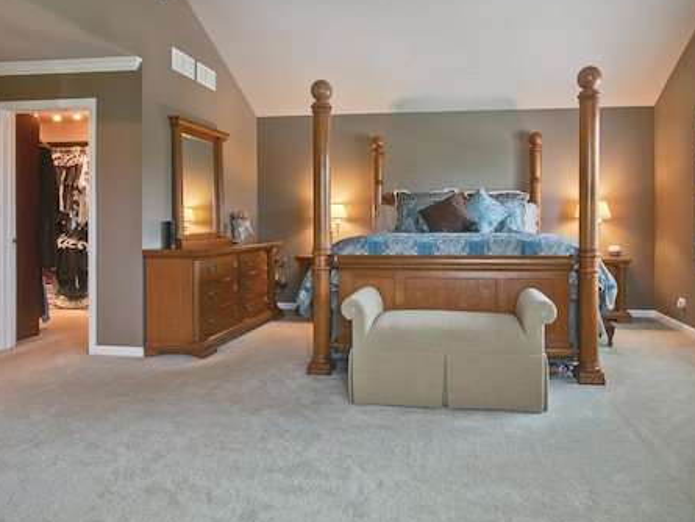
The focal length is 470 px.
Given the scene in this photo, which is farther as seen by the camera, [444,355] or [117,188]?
[117,188]

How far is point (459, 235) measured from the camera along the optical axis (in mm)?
3286

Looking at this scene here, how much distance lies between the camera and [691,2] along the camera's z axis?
11.9ft

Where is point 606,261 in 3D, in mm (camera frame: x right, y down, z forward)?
(2501, 7, 4272)

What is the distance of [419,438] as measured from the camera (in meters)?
2.24

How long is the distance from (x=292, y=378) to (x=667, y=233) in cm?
403

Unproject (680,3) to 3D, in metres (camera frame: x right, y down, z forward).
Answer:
(2.87, -2.22, 3.66)

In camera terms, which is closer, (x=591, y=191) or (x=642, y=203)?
(x=591, y=191)

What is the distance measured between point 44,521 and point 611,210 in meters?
5.29

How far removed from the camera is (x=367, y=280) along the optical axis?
324 cm

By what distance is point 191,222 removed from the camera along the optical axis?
14.3 ft

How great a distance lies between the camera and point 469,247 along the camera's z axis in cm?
313

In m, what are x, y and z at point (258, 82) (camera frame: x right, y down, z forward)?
(-0.97, -2.00, 5.22)

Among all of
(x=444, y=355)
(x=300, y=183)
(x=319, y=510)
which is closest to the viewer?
(x=319, y=510)

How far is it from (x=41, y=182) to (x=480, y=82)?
456 cm

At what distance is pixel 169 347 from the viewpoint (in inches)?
152

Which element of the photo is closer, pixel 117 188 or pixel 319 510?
pixel 319 510

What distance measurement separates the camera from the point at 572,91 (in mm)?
4741

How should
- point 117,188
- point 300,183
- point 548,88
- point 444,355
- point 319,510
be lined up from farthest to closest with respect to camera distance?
point 300,183, point 548,88, point 117,188, point 444,355, point 319,510

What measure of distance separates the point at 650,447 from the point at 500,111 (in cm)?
403

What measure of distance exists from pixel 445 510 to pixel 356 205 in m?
4.19

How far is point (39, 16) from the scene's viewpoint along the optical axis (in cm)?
311

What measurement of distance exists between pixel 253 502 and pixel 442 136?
4458 millimetres
